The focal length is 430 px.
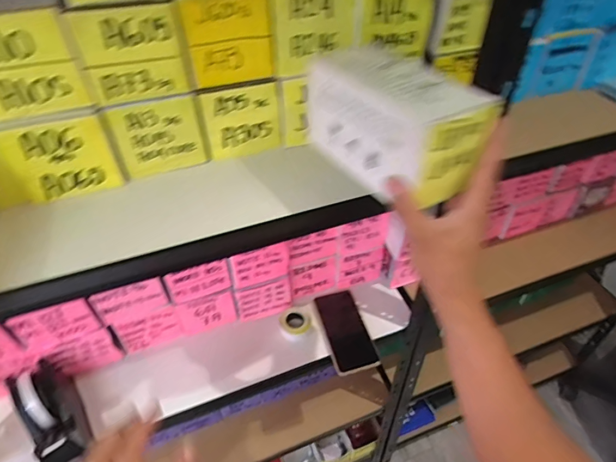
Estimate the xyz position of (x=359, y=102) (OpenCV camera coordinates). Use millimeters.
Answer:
(48, -118, 389)

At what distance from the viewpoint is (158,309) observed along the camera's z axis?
698mm

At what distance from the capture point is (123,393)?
2.333 feet

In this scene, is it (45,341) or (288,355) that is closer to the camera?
(45,341)

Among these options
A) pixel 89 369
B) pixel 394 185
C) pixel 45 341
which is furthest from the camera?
pixel 89 369

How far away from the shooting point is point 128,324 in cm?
70.3

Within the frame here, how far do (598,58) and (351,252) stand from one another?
0.49 m

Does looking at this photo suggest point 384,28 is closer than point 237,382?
Yes

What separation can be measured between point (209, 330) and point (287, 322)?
0.14 m

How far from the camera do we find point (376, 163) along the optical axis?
402 millimetres

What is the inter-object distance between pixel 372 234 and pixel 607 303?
92.8 cm

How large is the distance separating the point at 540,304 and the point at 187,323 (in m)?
1.13

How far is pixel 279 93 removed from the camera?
513 mm

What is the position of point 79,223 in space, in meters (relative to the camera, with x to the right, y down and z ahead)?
(-0.254, -0.008, 0.493)

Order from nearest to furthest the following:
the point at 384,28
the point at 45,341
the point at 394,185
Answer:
1. the point at 394,185
2. the point at 384,28
3. the point at 45,341

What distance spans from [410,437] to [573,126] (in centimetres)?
96.6

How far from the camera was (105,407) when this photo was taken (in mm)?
698

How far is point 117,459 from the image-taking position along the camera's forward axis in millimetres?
366

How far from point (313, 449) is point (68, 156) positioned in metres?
1.08

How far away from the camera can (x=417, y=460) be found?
136.5 cm

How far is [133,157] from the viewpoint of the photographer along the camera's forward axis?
0.50 m

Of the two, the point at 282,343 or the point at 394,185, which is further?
the point at 282,343

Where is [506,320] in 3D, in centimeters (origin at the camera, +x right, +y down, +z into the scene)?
(69.4, 31.3, 144.7)
